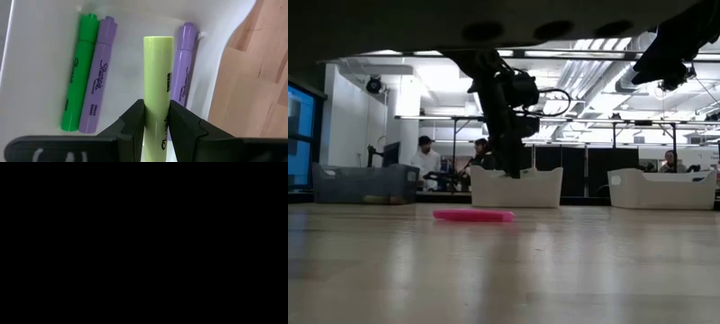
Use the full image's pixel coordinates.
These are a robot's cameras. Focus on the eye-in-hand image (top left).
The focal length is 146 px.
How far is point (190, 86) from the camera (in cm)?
14.8
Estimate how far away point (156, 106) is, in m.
0.084
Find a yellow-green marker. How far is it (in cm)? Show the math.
Location: (157, 76)
Opposite edges: (143, 98), (170, 98)
Apparent size = 170 - 143 = 27 px
Actual size: about 1.5 cm
Depth = focal length * actual size / apparent size = 146 * 1.5 / 27 = 8.1 cm
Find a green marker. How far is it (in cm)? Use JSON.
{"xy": [79, 72], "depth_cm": 13.4}
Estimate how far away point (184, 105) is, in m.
0.148
